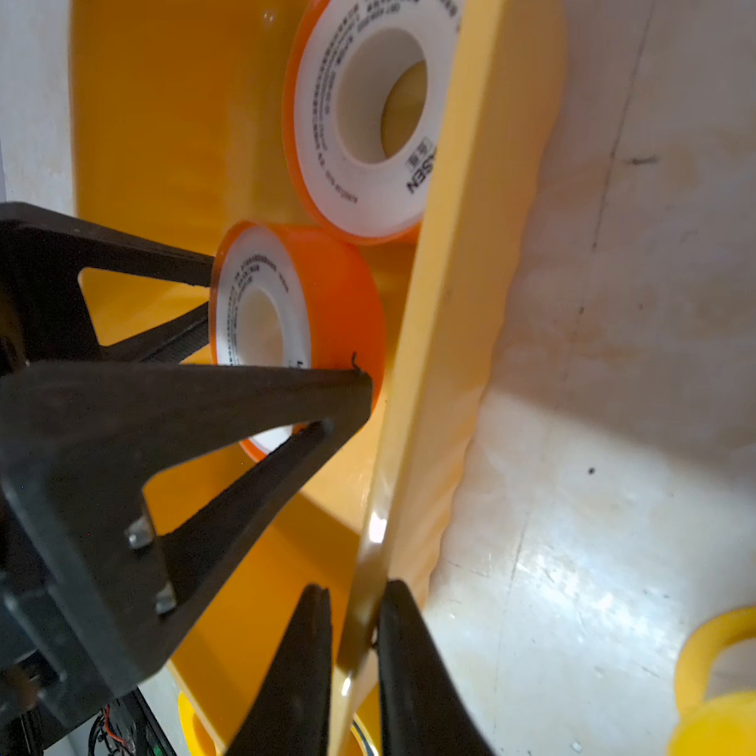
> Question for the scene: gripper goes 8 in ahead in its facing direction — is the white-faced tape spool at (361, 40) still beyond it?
Nope.
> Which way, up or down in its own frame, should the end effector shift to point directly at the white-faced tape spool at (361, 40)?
Up.
